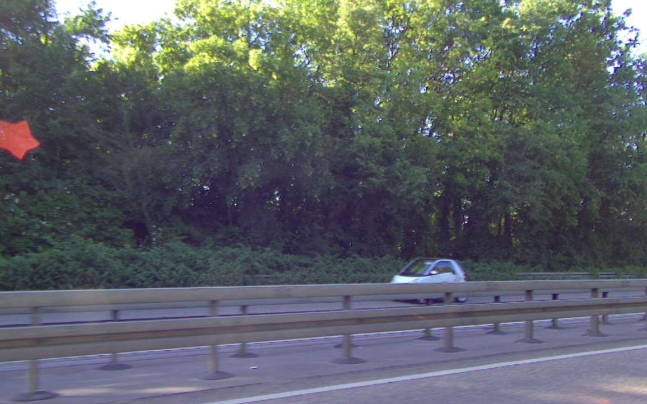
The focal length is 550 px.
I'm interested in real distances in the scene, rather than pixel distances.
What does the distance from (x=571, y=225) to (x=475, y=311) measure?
35.4m

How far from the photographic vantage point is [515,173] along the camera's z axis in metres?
32.8

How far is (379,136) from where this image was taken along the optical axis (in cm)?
2763

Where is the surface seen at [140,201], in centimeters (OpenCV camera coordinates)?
(-741, -4, 2191)

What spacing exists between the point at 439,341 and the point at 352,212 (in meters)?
19.9

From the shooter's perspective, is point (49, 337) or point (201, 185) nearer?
point (49, 337)

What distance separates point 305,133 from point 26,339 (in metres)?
18.3

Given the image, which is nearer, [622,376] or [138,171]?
[622,376]

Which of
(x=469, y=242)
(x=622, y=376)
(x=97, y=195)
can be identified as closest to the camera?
(x=622, y=376)

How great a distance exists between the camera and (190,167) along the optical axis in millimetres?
23293

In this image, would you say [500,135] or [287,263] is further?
[500,135]

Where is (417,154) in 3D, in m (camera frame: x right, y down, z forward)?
(4.94, -2.39, 30.32)

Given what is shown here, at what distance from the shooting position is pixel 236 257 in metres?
21.5

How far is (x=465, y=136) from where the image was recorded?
35.7 meters

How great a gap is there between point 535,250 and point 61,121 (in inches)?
1178

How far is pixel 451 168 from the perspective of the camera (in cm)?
3310

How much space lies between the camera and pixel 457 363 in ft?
22.7

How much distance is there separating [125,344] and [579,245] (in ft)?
131

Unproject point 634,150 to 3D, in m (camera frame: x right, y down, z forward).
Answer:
(22.40, -3.50, 42.47)

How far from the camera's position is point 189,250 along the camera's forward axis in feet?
68.3

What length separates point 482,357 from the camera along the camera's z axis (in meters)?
7.33

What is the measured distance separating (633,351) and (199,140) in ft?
61.5

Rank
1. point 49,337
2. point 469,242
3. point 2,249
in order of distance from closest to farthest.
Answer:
point 49,337 < point 2,249 < point 469,242
